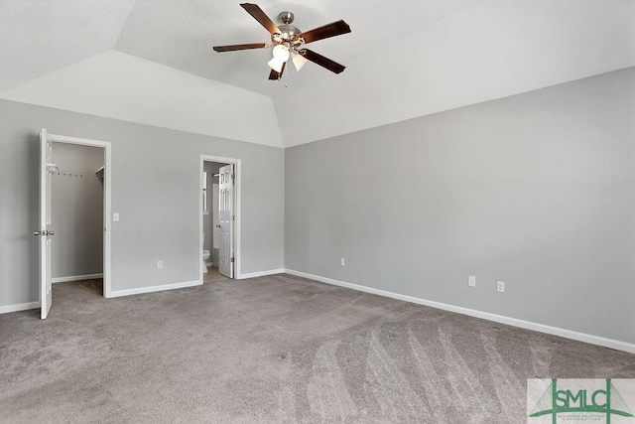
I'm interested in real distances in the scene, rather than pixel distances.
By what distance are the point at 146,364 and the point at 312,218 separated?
350 cm

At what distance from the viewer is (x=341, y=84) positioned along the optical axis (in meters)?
4.24

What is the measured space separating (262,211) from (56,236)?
338cm

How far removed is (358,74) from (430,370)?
329 centimetres

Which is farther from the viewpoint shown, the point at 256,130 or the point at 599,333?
the point at 256,130

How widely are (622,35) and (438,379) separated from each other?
2.99 m

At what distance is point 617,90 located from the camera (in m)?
2.74

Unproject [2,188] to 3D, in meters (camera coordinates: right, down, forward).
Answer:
(-3.55, -0.27, 3.62)

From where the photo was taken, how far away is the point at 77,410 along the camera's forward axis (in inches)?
73.6

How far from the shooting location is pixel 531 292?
3217 mm

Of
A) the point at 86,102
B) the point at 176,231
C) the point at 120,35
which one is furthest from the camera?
the point at 176,231

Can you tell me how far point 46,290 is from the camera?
11.4ft

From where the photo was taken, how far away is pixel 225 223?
19.1 ft

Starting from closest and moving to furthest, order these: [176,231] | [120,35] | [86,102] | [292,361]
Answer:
[292,361], [120,35], [86,102], [176,231]

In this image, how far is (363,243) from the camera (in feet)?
15.6

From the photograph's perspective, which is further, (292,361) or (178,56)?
(178,56)

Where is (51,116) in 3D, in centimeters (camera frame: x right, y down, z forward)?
(-325, -116, 392)

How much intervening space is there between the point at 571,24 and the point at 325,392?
3.36 m

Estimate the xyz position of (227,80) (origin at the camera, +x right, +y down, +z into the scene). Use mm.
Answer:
(-1222, -1782, 4379)

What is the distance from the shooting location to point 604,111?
2.81 m

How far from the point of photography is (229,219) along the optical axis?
564 centimetres

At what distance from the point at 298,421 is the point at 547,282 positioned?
8.98ft
